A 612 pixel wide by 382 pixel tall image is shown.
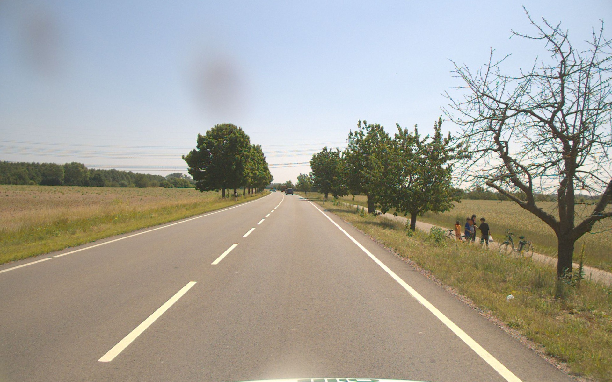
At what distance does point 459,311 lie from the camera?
651cm

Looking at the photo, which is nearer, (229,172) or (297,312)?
(297,312)

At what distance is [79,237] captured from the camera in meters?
15.7

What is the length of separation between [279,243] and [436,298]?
7.64 m

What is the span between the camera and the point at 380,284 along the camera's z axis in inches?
332

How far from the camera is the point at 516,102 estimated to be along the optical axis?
37.0ft

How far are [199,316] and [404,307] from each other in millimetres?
2637

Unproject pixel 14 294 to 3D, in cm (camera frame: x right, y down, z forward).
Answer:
(-421, 144, 730)

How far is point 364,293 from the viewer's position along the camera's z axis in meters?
7.72

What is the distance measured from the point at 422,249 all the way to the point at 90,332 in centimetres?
963

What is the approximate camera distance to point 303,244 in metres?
14.3

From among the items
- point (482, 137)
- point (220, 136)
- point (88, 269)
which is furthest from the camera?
point (220, 136)

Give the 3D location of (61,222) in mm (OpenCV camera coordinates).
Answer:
(-9075, 1198, 18677)

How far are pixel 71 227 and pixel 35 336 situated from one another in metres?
14.0

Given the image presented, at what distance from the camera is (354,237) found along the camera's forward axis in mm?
16658

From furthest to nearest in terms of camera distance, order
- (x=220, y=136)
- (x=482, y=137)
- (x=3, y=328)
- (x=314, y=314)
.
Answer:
(x=220, y=136) → (x=482, y=137) → (x=314, y=314) → (x=3, y=328)

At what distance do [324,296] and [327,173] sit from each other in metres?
66.9

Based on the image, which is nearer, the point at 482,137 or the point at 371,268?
the point at 371,268

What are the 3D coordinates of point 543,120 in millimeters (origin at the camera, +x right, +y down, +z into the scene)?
(4578, -1270, 10131)

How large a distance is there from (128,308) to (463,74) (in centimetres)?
905

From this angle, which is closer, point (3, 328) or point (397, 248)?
point (3, 328)

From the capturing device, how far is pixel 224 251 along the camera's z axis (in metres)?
12.6

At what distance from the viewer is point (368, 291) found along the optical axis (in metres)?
7.81
